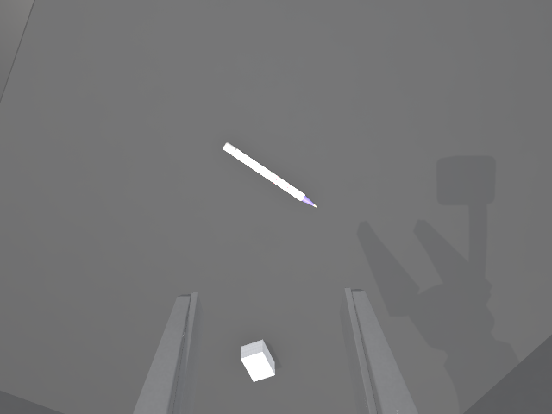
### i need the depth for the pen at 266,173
about 0.353 m

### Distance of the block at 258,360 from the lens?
about 0.425 m

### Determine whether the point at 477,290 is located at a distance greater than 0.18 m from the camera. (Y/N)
Y

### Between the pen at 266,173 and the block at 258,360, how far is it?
about 0.224 m

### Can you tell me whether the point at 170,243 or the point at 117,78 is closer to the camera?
the point at 117,78

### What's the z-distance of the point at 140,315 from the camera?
about 0.421 m

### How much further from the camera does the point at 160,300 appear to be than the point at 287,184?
about 0.055 m

